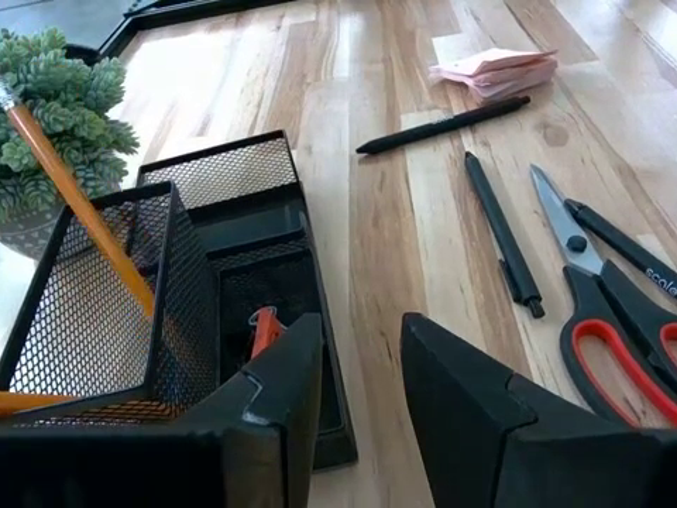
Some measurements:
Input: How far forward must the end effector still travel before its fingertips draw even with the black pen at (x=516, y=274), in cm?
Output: 13.4 cm
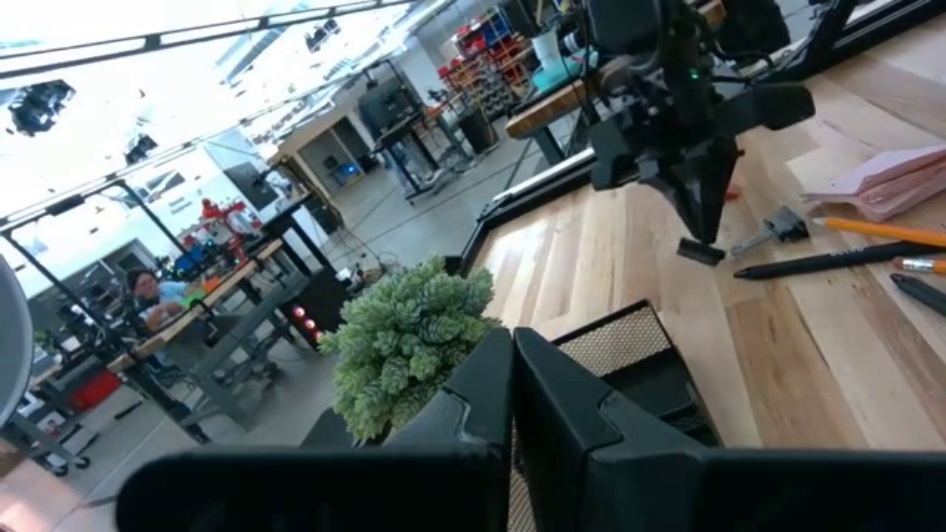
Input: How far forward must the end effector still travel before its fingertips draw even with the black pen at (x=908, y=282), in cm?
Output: 15.8 cm
